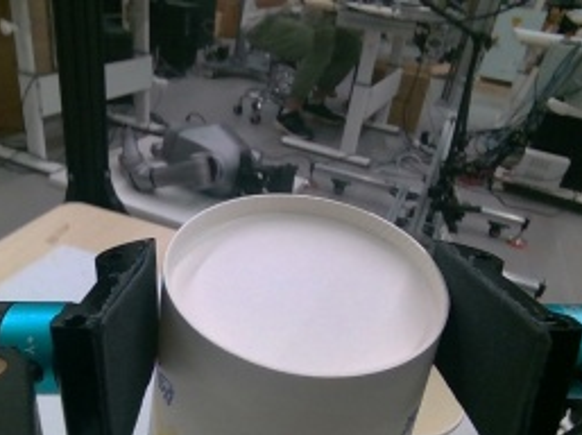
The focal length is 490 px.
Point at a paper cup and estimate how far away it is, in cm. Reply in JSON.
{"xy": [306, 300], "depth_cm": 8.8}
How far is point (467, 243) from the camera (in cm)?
193.4
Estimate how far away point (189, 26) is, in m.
3.347
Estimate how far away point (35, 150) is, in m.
2.061
